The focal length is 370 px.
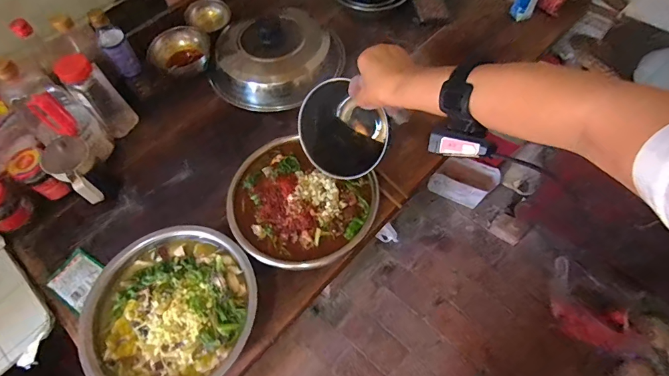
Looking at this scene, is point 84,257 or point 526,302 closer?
point 84,257

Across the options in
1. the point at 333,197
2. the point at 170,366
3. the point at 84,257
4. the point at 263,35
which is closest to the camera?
the point at 170,366

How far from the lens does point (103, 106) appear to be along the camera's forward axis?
865mm

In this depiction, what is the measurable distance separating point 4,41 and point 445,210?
4.764 ft

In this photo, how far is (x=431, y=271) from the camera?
1.467 meters

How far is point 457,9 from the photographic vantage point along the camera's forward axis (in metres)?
1.172

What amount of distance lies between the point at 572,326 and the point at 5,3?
1.758m

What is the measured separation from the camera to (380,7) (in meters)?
1.077

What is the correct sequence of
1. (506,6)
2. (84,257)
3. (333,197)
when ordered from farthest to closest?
(506,6), (84,257), (333,197)

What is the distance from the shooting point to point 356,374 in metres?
1.278

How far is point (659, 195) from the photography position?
0.244 metres

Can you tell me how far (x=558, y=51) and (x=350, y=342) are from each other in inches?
45.07

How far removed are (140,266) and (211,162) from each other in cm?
30.0

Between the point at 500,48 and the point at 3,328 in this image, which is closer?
the point at 3,328

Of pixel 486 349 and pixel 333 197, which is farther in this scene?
pixel 486 349

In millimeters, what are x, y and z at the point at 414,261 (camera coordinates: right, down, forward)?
(317, 293, 1484)

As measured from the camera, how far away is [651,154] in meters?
0.254

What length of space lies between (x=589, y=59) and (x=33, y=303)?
1.406 metres

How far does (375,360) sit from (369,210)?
841mm

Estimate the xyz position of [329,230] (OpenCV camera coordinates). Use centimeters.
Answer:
(-0.9, 7.5, 65.8)

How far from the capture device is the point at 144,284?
638 mm

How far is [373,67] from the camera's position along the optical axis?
0.481 m

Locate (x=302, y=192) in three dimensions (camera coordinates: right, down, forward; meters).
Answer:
(-0.060, 0.008, 0.688)
